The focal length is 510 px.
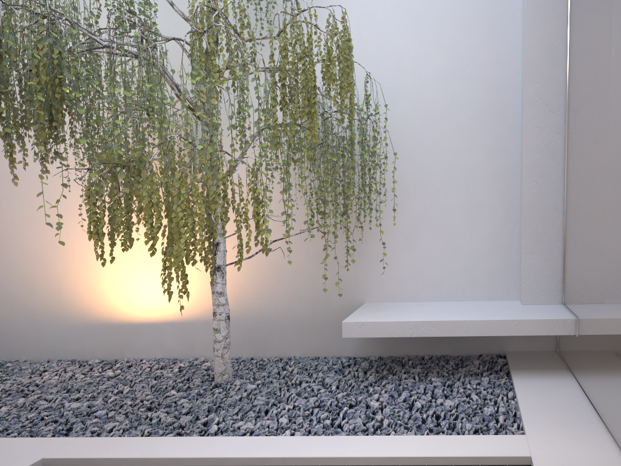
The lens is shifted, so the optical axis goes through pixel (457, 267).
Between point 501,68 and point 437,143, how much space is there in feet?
2.27

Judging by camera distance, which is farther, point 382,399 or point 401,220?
point 401,220

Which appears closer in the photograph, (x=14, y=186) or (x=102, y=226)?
(x=102, y=226)

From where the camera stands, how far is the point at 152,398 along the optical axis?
3.05 m

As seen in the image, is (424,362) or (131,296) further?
(131,296)

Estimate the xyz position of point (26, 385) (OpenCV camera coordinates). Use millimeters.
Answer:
(-2801, 777, 3357)

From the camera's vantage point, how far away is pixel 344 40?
287 cm

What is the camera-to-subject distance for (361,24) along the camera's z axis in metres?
3.65

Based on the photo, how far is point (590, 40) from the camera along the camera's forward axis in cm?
277

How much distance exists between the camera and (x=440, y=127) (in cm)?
371

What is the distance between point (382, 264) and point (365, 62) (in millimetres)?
1469

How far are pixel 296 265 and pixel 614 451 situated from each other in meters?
2.64

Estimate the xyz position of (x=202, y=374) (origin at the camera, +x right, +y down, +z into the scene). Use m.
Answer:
(-1.73, 0.74, 3.54)

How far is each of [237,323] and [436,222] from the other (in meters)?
1.70

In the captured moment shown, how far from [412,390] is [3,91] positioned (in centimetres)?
260

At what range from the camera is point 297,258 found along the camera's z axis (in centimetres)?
384

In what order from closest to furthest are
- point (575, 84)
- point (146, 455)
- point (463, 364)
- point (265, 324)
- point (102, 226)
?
point (146, 455) → point (102, 226) → point (575, 84) → point (463, 364) → point (265, 324)

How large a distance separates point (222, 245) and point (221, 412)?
1.09 meters

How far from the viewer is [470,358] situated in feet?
12.4

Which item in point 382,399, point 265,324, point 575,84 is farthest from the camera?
point 265,324

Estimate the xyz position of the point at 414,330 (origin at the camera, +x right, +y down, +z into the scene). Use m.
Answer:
(-0.24, 0.39, 3.17)

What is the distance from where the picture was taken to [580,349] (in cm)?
302

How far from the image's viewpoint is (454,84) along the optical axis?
3.67 m
